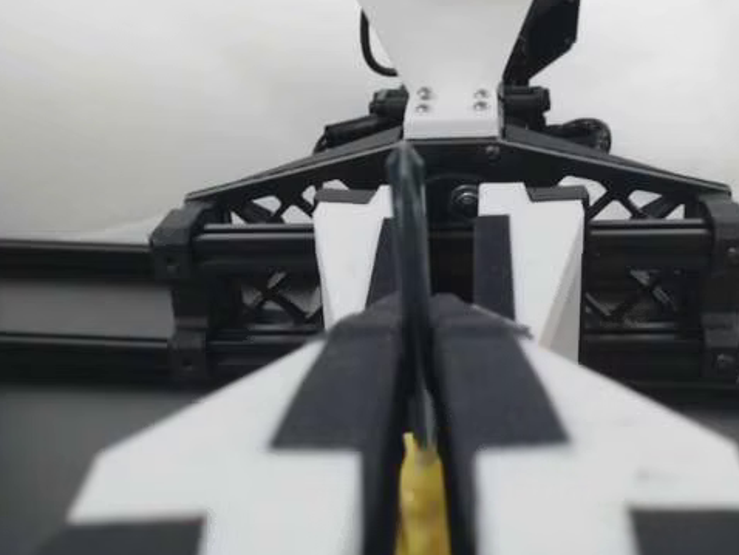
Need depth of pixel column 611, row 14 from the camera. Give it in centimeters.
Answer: 80.0 cm
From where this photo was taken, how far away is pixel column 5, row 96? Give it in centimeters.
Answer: 84.2 cm
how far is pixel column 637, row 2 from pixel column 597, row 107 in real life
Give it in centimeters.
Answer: 9.3 cm
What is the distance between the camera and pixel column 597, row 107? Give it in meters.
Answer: 0.835 m
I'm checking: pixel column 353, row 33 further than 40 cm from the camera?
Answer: Yep
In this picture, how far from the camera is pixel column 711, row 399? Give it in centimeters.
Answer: 63.5 cm
